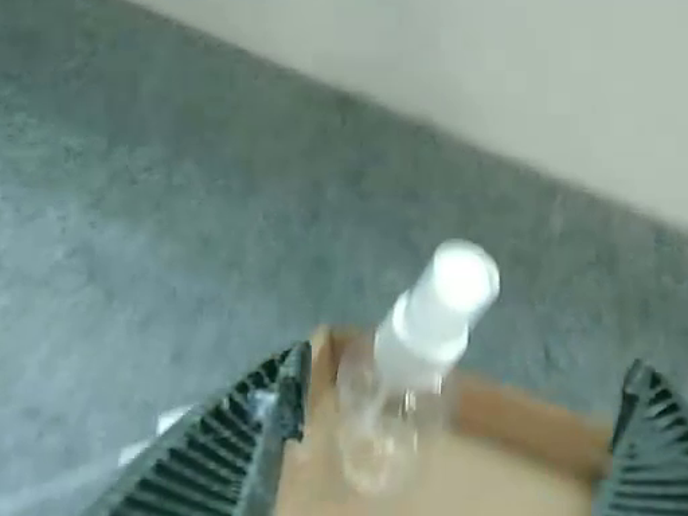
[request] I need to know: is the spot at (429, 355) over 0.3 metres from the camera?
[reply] No
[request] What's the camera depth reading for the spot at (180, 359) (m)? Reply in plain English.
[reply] Looking through the camera, the spot at (180, 359) is about 0.289 metres away.
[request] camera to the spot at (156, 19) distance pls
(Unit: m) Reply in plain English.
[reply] In this image, the depth of the spot at (156, 19) is roughly 0.428 metres.
